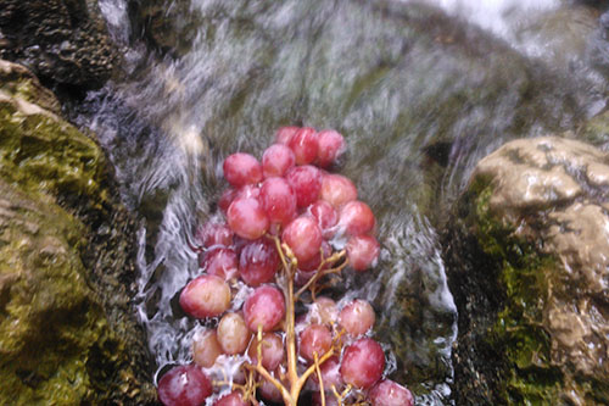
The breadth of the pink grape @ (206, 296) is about 0.020 metres.
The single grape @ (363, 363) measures 0.020 metres across.
